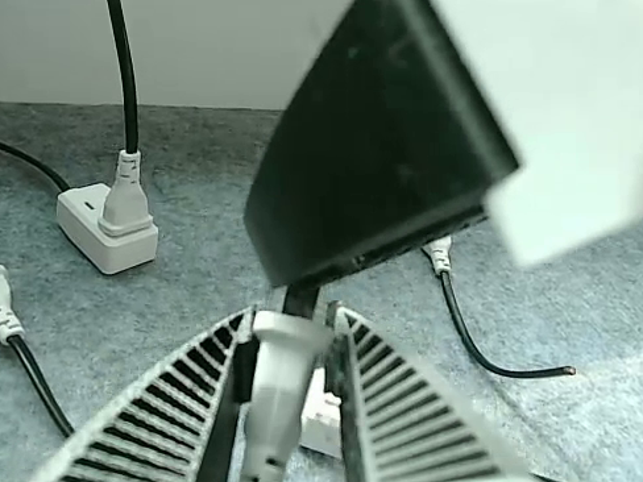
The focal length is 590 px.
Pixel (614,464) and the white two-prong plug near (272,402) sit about 25 cm from each other.
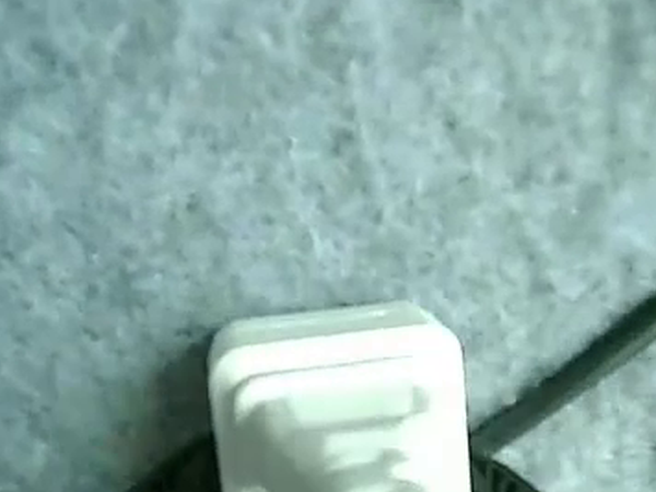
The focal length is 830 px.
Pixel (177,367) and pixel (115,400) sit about 1 cm from each other.
